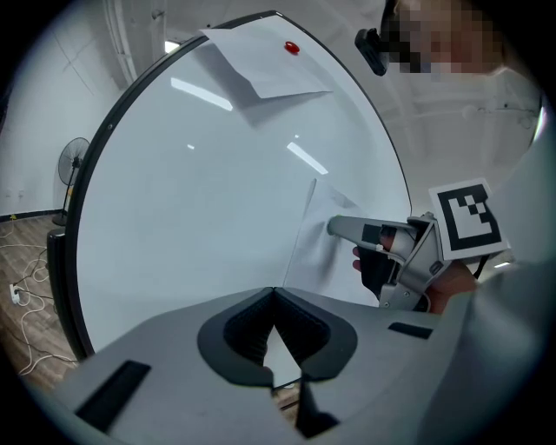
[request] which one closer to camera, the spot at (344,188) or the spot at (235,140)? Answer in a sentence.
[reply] The spot at (235,140) is in front.
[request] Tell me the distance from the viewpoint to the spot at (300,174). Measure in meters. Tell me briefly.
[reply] Looks like 0.156 m.
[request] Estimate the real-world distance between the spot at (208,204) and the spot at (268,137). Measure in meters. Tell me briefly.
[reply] roughly 0.096 m
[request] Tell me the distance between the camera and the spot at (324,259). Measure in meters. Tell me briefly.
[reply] About 0.194 m.
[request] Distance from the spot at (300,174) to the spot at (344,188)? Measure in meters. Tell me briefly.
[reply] approx 0.098 m
